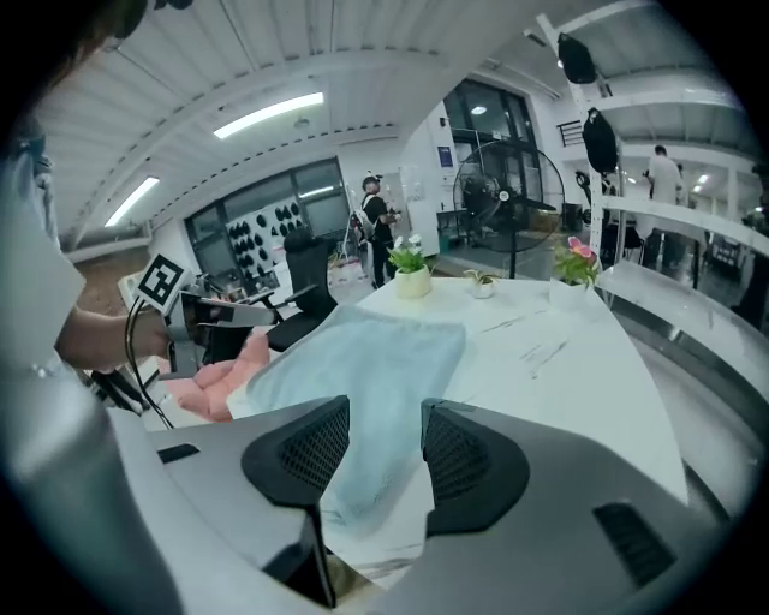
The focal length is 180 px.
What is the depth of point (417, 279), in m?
0.512
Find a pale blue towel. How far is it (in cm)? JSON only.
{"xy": [388, 364], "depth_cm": 29.6}
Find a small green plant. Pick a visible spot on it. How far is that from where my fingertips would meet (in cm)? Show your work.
Where the fingertips would meet: pixel (374, 396), depth ≈ 10.7 cm
Small green plant: pixel (406, 260), depth ≈ 51.1 cm
Forward = object depth − fingertip depth = 51.1 − 10.7 = 40.4 cm
Right of the fingertips ≈ 6.7 cm
Down from the fingertips ≈ -20.2 cm
Total distance = √(forward² + right² + down²) = √(40.4² + 6.7² + (-20.2)²) = 45.7 cm
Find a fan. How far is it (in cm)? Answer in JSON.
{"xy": [508, 189], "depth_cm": 91.6}
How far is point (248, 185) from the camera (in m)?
2.643
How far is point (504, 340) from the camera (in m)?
0.291
